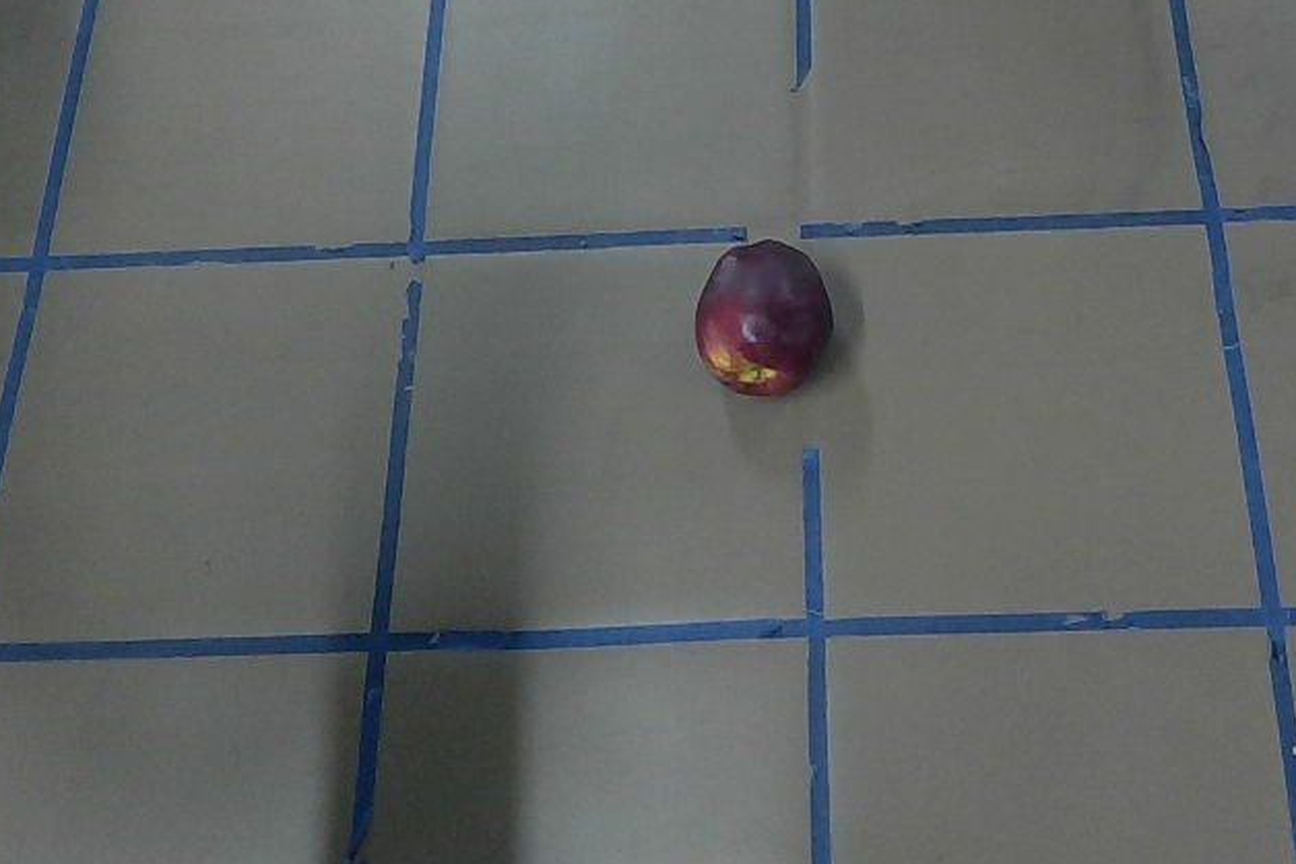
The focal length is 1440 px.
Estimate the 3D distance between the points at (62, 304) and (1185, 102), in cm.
71.1
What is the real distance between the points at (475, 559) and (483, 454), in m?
0.061
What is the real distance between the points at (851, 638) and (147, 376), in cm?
44.9
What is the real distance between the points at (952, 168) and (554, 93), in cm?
26.2
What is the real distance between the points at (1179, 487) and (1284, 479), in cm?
5.9
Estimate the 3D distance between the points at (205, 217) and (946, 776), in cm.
56.0
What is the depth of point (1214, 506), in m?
0.802
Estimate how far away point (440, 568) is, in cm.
80.9
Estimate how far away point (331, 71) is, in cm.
95.1
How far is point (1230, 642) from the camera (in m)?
0.770
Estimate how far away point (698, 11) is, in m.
0.954
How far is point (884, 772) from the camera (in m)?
0.750
